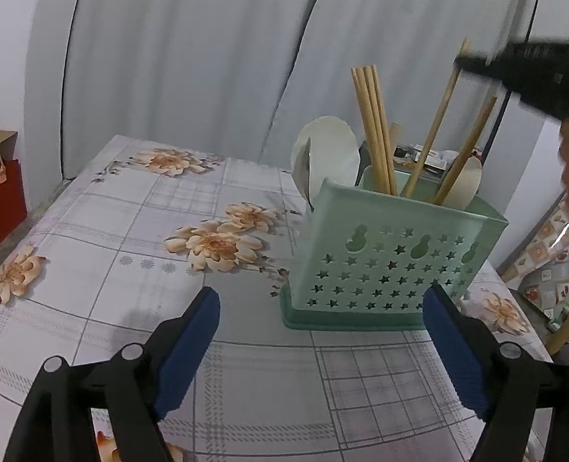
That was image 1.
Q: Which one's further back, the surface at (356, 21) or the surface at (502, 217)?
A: Of the surface at (356, 21) and the surface at (502, 217), the camera is farther from the surface at (356, 21).
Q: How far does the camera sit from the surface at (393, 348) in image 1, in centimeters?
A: The picture puts the surface at (393, 348) in image 1 at a depth of 26.7 cm.
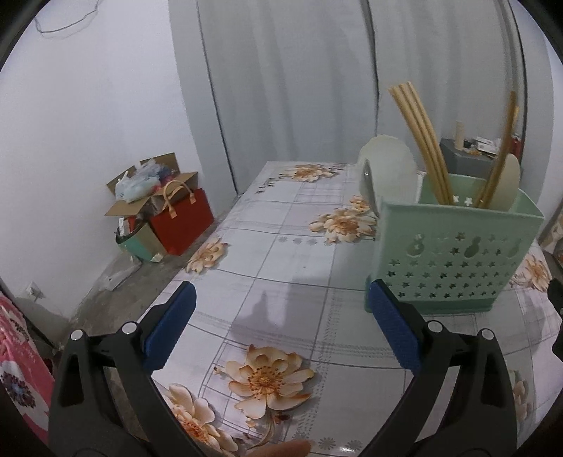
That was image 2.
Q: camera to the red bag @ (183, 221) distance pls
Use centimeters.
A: In this image, the depth of the red bag @ (183, 221) is roughly 110.2 cm.
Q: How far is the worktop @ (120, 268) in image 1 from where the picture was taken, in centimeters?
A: The distance between the camera and the worktop @ (120, 268) in image 1 comes out to 27.6 cm.
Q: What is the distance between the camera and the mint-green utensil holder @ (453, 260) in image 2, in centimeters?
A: The mint-green utensil holder @ (453, 260) in image 2 is at a depth of 14.6 cm.
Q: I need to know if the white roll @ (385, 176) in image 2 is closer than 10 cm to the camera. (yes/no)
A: no
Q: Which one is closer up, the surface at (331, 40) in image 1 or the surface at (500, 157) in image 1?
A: Between the surface at (331, 40) in image 1 and the surface at (500, 157) in image 1, the one more in the foreground is the surface at (331, 40) in image 1.
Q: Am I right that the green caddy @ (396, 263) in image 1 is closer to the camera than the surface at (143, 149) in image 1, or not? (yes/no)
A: yes
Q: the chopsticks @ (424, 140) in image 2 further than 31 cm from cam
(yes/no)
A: no
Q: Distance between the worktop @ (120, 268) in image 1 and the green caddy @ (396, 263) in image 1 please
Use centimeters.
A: The estimated distance from the green caddy @ (396, 263) in image 1 to the worktop @ (120, 268) in image 1 is 26.0 cm.
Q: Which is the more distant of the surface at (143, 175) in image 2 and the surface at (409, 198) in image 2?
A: Checking the surface at (143, 175) in image 2 against the surface at (409, 198) in image 2, the farther from the camera turns out to be the surface at (143, 175) in image 2.
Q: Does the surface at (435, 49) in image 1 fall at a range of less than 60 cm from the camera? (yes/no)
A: no
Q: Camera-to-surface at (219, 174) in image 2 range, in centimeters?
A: The distance between the camera and the surface at (219, 174) in image 2 comes out to 132.3 cm.
